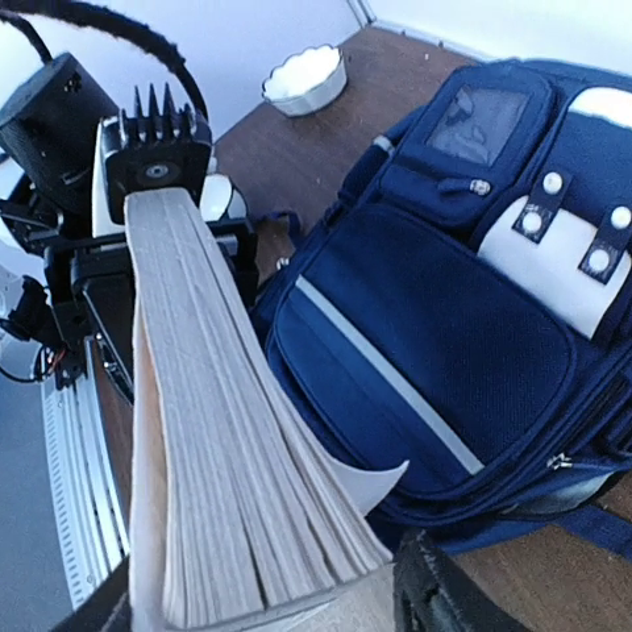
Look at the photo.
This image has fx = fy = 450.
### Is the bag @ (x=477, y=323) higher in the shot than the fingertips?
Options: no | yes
yes

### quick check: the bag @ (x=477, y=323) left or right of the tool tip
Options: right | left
right

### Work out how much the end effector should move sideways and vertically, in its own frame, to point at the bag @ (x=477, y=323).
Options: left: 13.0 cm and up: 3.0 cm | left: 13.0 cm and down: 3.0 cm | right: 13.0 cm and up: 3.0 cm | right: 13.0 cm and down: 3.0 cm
right: 13.0 cm and down: 3.0 cm

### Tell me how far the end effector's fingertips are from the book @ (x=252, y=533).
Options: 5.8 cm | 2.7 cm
2.7 cm

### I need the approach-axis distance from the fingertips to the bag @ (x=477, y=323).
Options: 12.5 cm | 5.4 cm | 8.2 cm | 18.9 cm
18.9 cm

